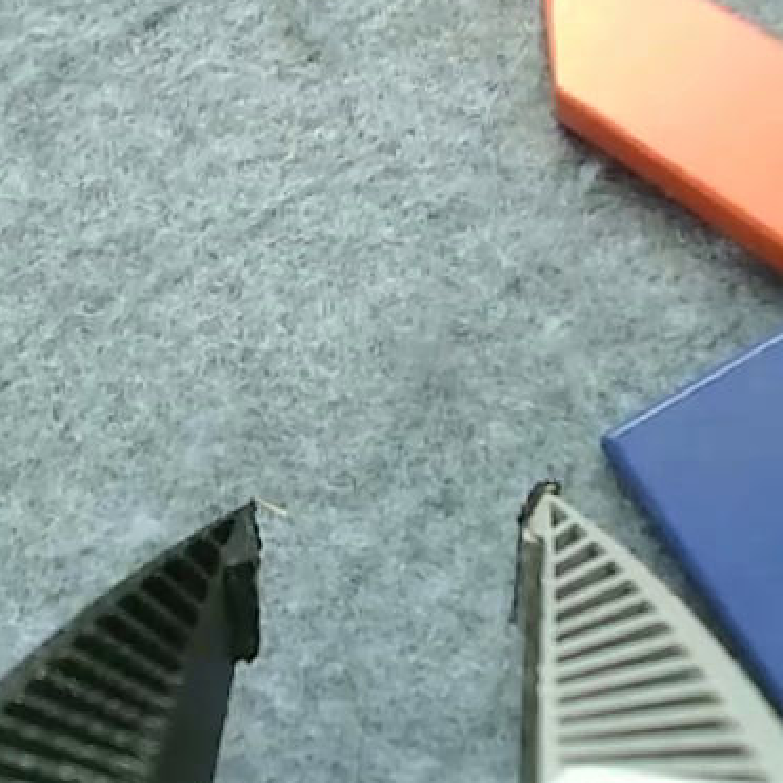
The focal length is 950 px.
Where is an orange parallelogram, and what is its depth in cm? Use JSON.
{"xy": [687, 93], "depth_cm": 14.0}
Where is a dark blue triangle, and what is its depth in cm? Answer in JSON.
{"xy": [748, 466], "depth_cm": 12.9}
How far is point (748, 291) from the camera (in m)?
0.142
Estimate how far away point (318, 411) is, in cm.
15.4
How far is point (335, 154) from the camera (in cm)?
16.3
